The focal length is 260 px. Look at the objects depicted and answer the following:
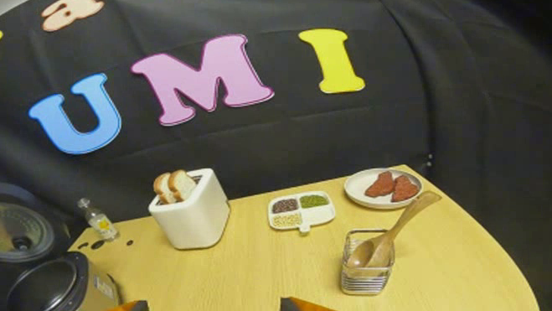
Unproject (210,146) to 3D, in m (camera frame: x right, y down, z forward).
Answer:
(-0.193, -0.034, 0.750)

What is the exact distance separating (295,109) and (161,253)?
59.3cm

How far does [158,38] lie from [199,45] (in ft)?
0.393

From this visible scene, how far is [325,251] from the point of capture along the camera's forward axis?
468mm

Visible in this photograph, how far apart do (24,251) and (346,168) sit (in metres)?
0.955

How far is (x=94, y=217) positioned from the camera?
58.4 centimetres

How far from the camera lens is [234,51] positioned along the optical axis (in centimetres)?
64.9

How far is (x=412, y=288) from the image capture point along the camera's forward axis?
1.081 feet

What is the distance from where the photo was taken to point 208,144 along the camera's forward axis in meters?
0.747

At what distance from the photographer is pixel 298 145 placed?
80.0 cm

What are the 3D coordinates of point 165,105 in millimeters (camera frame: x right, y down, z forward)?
(-301, -179, 672)

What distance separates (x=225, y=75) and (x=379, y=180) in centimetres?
53.0

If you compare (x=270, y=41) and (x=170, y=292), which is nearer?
(x=170, y=292)

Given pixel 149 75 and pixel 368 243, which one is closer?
pixel 368 243

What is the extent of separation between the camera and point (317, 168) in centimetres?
84.1

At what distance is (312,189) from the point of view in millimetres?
727

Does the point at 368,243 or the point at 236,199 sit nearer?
the point at 368,243

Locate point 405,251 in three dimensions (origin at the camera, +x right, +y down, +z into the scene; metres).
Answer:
(0.283, 0.190, 0.429)

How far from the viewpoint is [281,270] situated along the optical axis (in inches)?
17.21

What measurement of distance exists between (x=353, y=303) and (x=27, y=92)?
1104 mm

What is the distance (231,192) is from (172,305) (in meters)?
0.491
